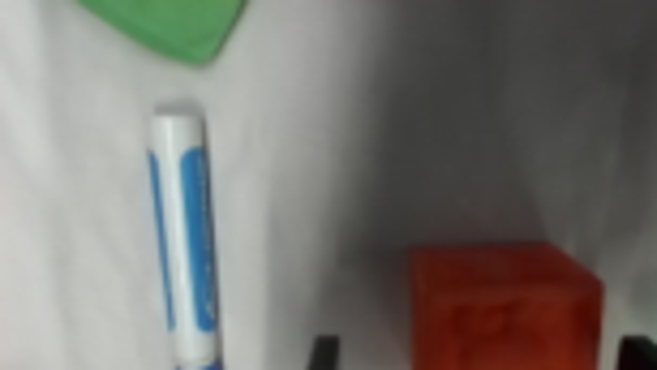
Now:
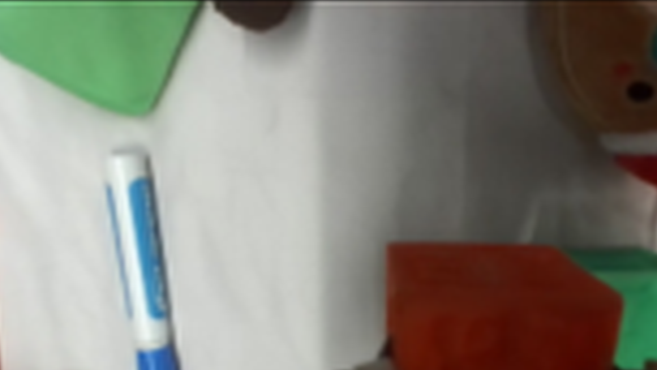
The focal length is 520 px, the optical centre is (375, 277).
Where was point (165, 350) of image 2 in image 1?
[212, 369]
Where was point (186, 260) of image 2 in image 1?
[245, 256]
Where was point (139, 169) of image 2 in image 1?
[193, 136]
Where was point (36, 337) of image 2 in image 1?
[43, 342]
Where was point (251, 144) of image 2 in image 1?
[342, 110]
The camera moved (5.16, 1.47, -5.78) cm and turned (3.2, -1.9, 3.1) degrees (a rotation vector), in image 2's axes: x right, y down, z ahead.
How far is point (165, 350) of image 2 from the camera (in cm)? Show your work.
In image 1: (212, 369)
Lens distortion: small
With the camera's turn undone = (212, 369) rotated by (-3.2, 1.9, -3.1) degrees = (235, 407)
Parallax in x = 235 − 165 = 70 px
Pixels from centre = 235 − 375 = -140 px
Depth = (focal length × move right − pixels from centre × move ahead) / parallax = (520 × 5.16 − (-140) × (-5.78)) / 70 = (2683.2 − 809.2) / 70 = 1874 / 70 = 26.8 cm
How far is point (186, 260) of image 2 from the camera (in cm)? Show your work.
In image 1: (245, 256)
Lens distortion: small
With the camera's turn undone = (245, 256) rotated by (-3.2, 1.9, -3.1) degrees = (263, 292)
Parallax in x = 263 − 186 = 77 px
Pixels from centre = 263 − 375 = -112 px
Depth = (focal length × move right − pixels from centre × move ahead) / parallax = (520 × 5.16 − (-112) × (-5.78)) / 77 = (2683.2 − 647.36) / 77 = 2035.84 / 77 = 26.4 cm
